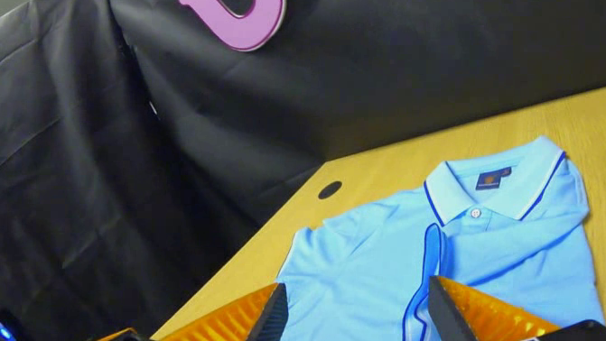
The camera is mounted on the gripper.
What's the camera depth reading for pixel (259, 216), in millimeters? Roughly is fine. -> 923 millimetres
Pixel (259, 216) and pixel (428, 119): distance, in millimeters? Roughly is fine. -> 643 millimetres
How much is the distance from pixel (349, 101) to pixel (556, 308), in millimeters? Roughly is fine. -> 483 millimetres
Less than 260 millimetres between the lens and pixel (349, 101)? -> no
Find the distance between pixel (485, 32) and pixel (278, 137). Give it in millimeters. Roughly is fine. -> 499 millimetres
What is the depth value of pixel (361, 278), in millimeters? Roughly is fine. -> 297 millimetres
Is pixel (556, 308) nearer the camera than pixel (278, 137), or is it the reverse? -> pixel (556, 308)
